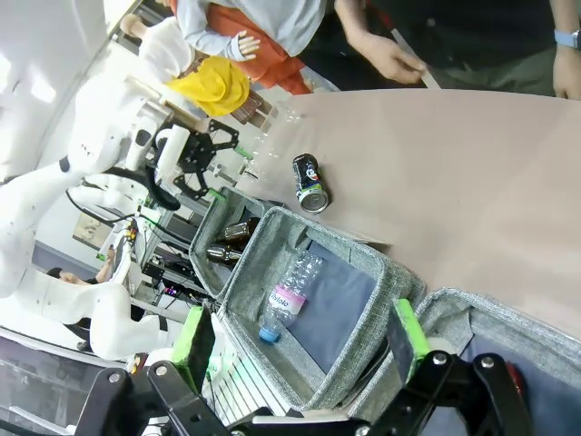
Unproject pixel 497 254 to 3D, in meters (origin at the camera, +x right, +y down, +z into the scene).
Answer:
(0.251, 0.035, 0.346)

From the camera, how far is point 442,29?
435 mm

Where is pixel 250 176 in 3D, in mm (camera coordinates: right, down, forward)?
(-123, -146, 970)

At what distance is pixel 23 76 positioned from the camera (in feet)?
7.819

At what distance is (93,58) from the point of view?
12.034 feet

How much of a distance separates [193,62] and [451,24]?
2054 millimetres

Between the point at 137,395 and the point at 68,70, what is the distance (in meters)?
4.690

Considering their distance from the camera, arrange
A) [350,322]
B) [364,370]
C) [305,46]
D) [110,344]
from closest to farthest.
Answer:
[364,370]
[350,322]
[110,344]
[305,46]

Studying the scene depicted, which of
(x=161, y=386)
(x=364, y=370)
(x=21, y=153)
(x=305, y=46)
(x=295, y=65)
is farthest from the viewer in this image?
(x=21, y=153)

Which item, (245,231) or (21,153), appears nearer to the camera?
(245,231)

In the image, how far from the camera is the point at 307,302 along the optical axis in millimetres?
551

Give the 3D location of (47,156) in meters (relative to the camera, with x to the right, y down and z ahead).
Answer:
(-3.570, -1.012, 3.826)

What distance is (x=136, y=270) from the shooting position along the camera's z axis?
219.4 centimetres

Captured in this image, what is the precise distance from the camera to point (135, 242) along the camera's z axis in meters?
2.353

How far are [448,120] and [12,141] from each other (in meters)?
4.365

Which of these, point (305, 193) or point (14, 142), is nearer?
point (305, 193)

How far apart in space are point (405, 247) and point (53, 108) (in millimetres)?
4748

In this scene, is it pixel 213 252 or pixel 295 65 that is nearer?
pixel 213 252

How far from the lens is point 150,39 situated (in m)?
1.837

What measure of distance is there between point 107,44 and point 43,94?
1462mm

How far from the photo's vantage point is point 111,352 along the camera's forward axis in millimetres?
682

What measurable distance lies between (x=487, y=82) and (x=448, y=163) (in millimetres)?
190

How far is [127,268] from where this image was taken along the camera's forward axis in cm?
212.9
